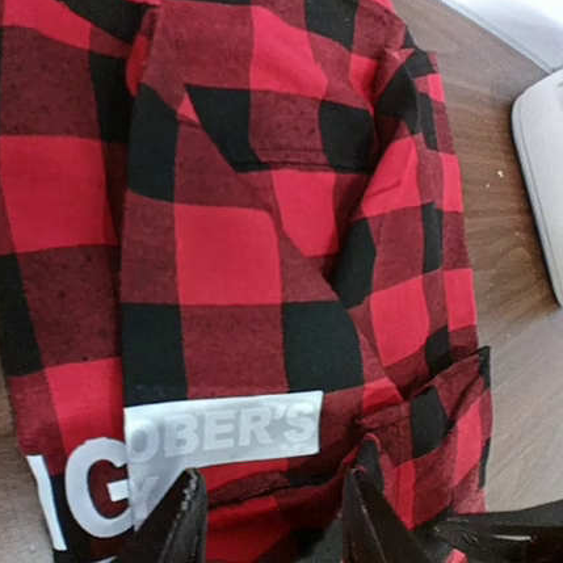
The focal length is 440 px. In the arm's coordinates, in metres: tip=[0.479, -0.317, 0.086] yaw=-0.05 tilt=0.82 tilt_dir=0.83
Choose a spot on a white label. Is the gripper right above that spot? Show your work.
White label: pixel (172, 437)
Where the gripper would land: (173, 438)
Offset right in the picture ≈ -0.001 m
Offset up in the picture ≈ 0.000 m
Picture right, in the arm's axes = (cos(yaw), sin(yaw)) = (cos(-0.05), sin(-0.05)) = (0.999, -0.050)
Picture up, in the arm's axes = (-sin(yaw), cos(yaw)) = (0.050, 0.999)
Move = offset right · picture right + offset up · picture up = -0.001 · (0.999, -0.050) + 0.000 · (0.050, 0.999) = (-0.001, 0.000) m
Goal = tip + move = (0.479, -0.317) + (-0.001, 0.000) = (0.478, -0.317) m
Length of the move = √((-0.001)² + 0.000²) = 0.001 m
Lined up (within 0.02 m)? 0.001 < 0.02, so yes
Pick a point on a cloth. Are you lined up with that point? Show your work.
Cloth: pixel (219, 169)
Where the gripper would land: (173, 438)
Offset right in the picture ≈ 0.012 m
Offset up in the picture ≈ 0.098 m
Picture right, in the arm's axes = (cos(yaw), sin(yaw)) = (cos(-0.05), sin(-0.05)) = (0.999, -0.050)
Picture up, in the arm's axes = (-sin(yaw), cos(yaw)) = (0.050, 0.999)
Move = offset right · picture right + offset up · picture up = 0.012 · (0.999, -0.050) + 0.098 · (0.050, 0.999) = (0.017, 0.097) m
Goal = tip + move = (0.479, -0.317) + (0.017, 0.097) = (0.496, -0.220) m
Length of the move = √(0.017² + 0.097²) = 0.098 m
Lined up (within 0.02 m)? 0.098 ≥ 0.02, so no
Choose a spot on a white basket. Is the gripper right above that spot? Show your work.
White basket: pixel (554, 146)
Where the gripper would land: (173, 438)
Offset right in the picture ≈ 0.307 m
Offset up in the picture ≈ 0.190 m
Picture right, in the arm's axes = (cos(yaw), sin(yaw)) = (cos(-0.05), sin(-0.05)) = (0.999, -0.050)
Picture up, in the arm's axes = (-sin(yaw), cos(yaw)) = (0.050, 0.999)
Move = offset right · picture right + offset up · picture up = 0.307 · (0.999, -0.050) + 0.190 · (0.050, 0.999) = (0.316, 0.174) m
Goal = tip + move = (0.479, -0.317) + (0.316, 0.174) = (0.795, -0.143) m
Length of the move = √(0.316² + 0.174²) = 0.361 m
Lined up (within 0.02 m)? 0.361 ≥ 0.02, so no
